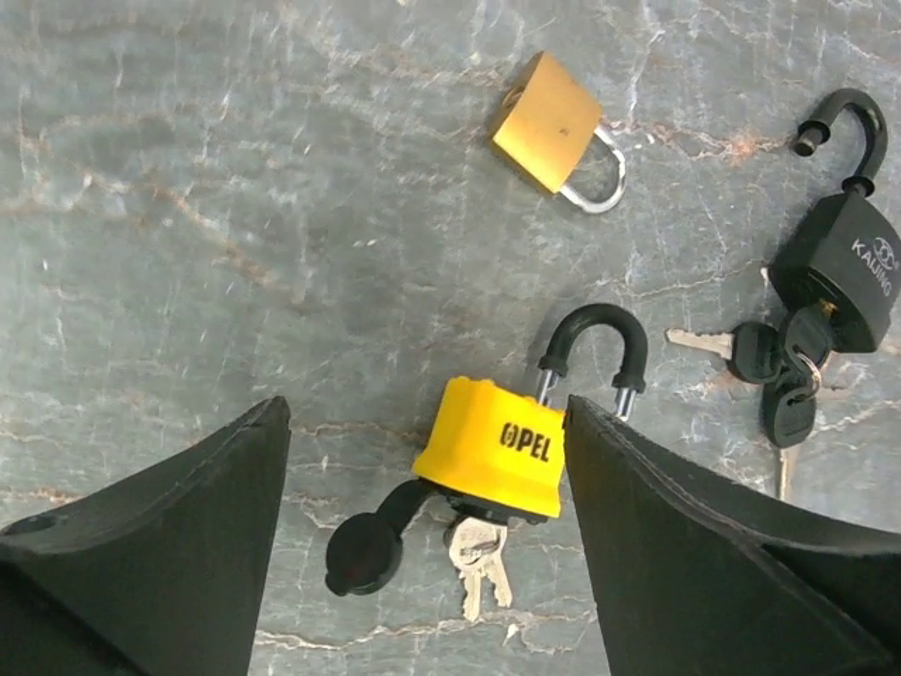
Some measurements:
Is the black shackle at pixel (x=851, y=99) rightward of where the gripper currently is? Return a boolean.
true
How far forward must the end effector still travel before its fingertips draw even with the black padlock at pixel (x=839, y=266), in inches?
4.0 inches
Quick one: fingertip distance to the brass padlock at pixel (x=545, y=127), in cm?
11.0 centimetres
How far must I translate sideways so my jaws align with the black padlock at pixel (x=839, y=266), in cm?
17.0 centimetres right
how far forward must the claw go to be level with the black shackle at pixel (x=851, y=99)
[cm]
17.7 centimetres
